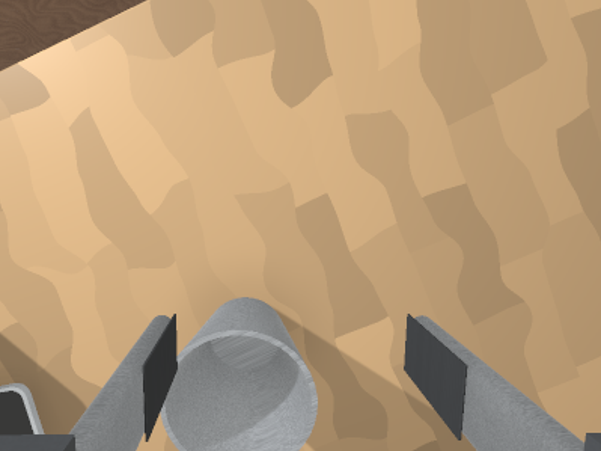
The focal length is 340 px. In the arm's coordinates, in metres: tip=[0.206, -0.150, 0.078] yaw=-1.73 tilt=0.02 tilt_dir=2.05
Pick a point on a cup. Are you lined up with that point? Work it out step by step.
Cup: at (240, 392)
Where the gripper would land: (277, 259)
Error right in the picture ≈ -0.025 m
Error up in the picture ≈ -0.088 m
Picture right, in the arm's axes = (cos(yaw), sin(yaw)) = (cos(-1.73), sin(-1.73)) = (-0.159, -0.987)
Picture up, in the arm's axes = (-sin(yaw), cos(yaw)) = (0.987, -0.159)
Move = error right × picture right + error up × picture up = -0.025 × (-0.159, -0.987) + (-0.088) × (0.987, -0.159) = (-0.083, 0.039) m
New position = tip + move = (0.206, -0.150) + (-0.083, 0.039) = (0.123, -0.111) m
Distance to move = √((-0.083)² + 0.039²) = 0.092 m
Lined up (within 0.02 m)? 0.092 ≥ 0.02, so no
